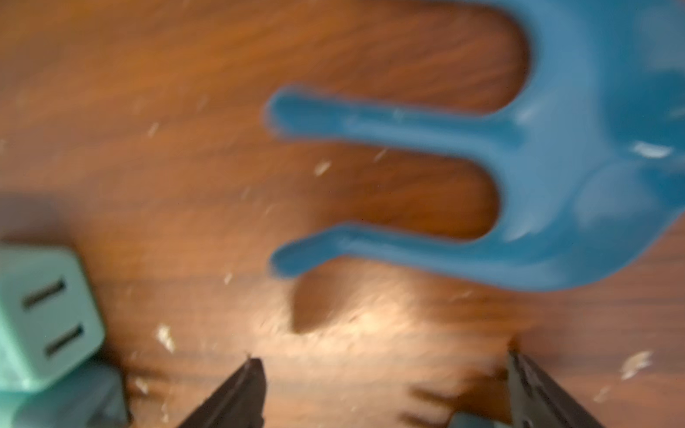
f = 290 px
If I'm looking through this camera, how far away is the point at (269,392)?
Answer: about 123 mm
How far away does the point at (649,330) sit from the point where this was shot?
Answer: about 78 mm
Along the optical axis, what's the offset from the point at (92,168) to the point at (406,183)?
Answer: about -26 mm
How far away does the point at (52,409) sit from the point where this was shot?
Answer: about 120 mm
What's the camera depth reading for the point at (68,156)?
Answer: about 110 mm
